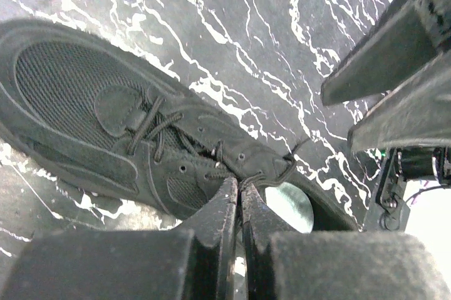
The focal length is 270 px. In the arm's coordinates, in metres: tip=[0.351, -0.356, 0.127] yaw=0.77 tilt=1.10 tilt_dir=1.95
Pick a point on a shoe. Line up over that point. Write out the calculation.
Shoe: pixel (84, 107)
Where the gripper would land: (166, 182)
Offset right in the image ≈ -0.072 m
Offset up in the image ≈ 0.041 m
Image right, in the arm's axes = (cos(yaw), sin(yaw)) = (cos(0.77), sin(0.77)) = (0.718, 0.696)
Image up, in the arm's axes = (-sin(yaw), cos(yaw)) = (-0.696, 0.718)
Move = offset right × image right + offset up × image up = -0.072 × (0.718, 0.696) + 0.041 × (-0.696, 0.718) = (-0.080, -0.021) m
Target = tip + move = (0.351, -0.356) + (-0.080, -0.021) = (0.271, -0.377) m
Distance to move = √((-0.080)² + (-0.021)²) = 0.083 m
Lined up already (within 0.02 m)? 0.083 ≥ 0.02, so no
